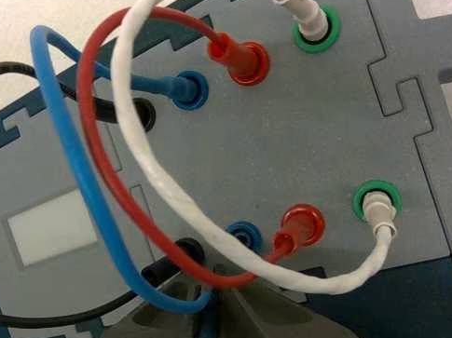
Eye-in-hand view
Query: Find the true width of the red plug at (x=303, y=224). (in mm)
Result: approximately 13 mm
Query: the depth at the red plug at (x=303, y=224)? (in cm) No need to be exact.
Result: approximately 13 cm
